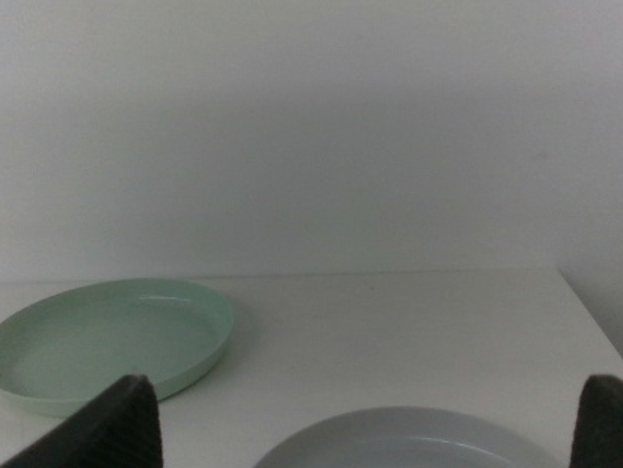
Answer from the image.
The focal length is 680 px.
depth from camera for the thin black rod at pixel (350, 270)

I don't see the thin black rod anywhere in the frame.

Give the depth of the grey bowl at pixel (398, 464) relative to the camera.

Estimated at 0.393 m.

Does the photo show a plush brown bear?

No.

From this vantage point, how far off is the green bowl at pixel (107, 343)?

The green bowl at pixel (107, 343) sits about 0.533 m away.

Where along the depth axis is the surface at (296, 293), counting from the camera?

0.619 m, roughly.

